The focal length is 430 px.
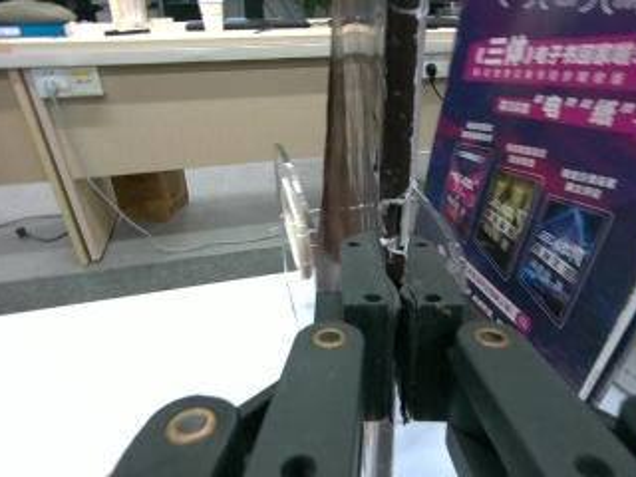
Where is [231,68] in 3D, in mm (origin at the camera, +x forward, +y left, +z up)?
(1384, 271, 538)

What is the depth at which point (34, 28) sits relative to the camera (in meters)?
1.338

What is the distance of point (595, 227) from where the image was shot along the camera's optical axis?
206mm

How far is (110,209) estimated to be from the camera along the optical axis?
177.4cm

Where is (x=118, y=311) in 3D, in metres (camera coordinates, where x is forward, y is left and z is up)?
(0.380, 0.170, -0.062)

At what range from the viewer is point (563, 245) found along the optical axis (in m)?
0.225

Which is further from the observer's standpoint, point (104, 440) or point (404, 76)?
point (104, 440)

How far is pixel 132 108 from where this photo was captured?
139.4 centimetres

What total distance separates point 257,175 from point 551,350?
215.7 cm

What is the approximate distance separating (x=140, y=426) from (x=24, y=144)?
1.416m

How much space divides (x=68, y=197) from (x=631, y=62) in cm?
163.7

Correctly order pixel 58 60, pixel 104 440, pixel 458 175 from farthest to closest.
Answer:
pixel 58 60
pixel 458 175
pixel 104 440

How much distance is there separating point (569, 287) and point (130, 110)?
4.735 ft

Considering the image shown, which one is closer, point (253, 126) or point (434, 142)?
point (434, 142)

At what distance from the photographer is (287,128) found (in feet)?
4.996

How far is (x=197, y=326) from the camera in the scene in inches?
14.21

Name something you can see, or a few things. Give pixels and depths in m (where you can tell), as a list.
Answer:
- dark-spined magazine (404, 110): 0.077 m
- clear acrylic divider (295, 225)
- purple-covered magazine (563, 169): 0.222 m

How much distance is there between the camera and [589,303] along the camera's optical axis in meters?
0.212
